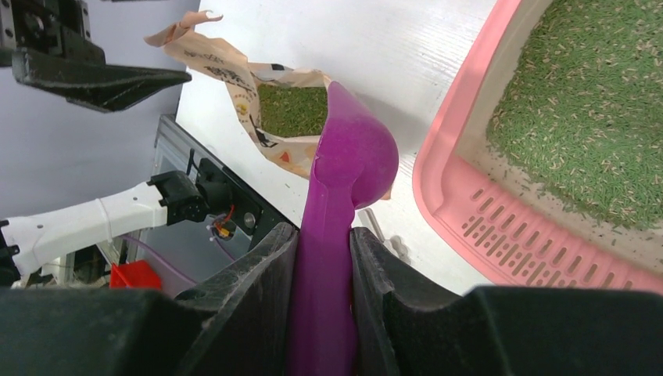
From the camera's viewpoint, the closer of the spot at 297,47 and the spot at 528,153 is the spot at 528,153.
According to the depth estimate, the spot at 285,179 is 59.1 cm from the camera.
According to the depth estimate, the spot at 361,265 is 9.7 cm from the camera.
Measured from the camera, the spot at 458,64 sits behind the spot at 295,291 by 28.9 cm.
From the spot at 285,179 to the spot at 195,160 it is 26.8 cm.
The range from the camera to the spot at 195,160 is 74.1 cm.
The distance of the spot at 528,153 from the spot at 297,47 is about 37.3 cm.
